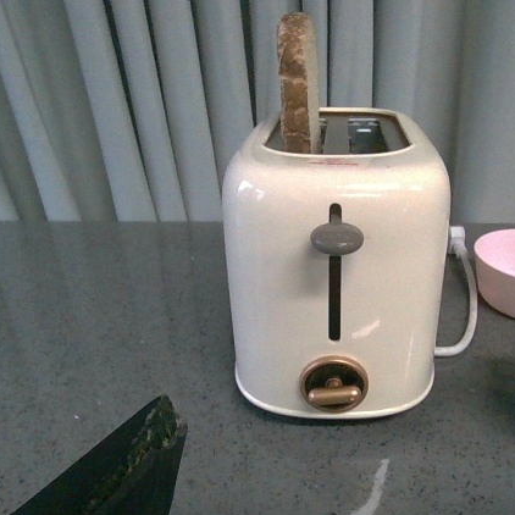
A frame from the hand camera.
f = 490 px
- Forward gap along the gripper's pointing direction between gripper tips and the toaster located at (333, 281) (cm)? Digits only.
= 13.9
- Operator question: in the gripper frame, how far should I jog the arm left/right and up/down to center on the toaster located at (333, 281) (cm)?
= left by 0.6 / down by 4.8
